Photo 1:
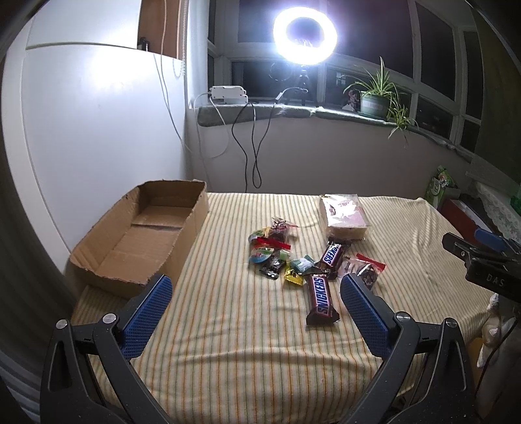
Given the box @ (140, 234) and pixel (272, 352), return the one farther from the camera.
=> The box @ (140, 234).
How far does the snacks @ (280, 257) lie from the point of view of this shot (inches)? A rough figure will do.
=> 12 inches.
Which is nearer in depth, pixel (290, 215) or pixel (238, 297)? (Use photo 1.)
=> Pixel (238, 297).
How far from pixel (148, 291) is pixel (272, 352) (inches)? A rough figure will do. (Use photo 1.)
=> 7 inches.
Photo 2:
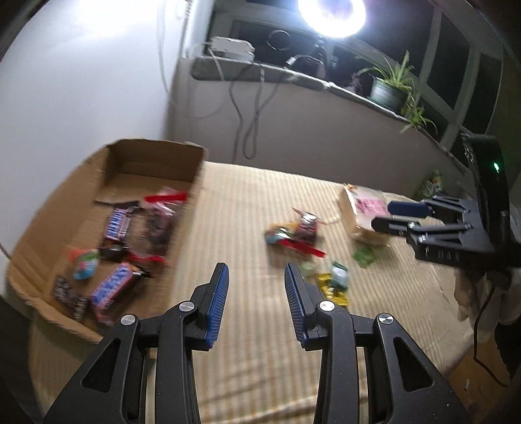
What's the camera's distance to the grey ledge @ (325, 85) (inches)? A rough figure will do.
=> 20 inches.
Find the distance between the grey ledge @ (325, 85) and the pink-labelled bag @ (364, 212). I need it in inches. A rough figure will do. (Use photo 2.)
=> 18 inches.
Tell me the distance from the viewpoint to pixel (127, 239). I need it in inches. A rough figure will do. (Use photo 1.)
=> 13 inches.
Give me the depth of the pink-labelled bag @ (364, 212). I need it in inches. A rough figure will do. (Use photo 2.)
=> 11 inches.
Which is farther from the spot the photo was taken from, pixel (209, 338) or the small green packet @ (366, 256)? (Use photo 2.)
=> The small green packet @ (366, 256).
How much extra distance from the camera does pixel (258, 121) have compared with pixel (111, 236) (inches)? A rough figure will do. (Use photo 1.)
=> 14 inches.
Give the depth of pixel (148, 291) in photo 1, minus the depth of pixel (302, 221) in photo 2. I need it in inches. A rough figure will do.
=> -6 inches.
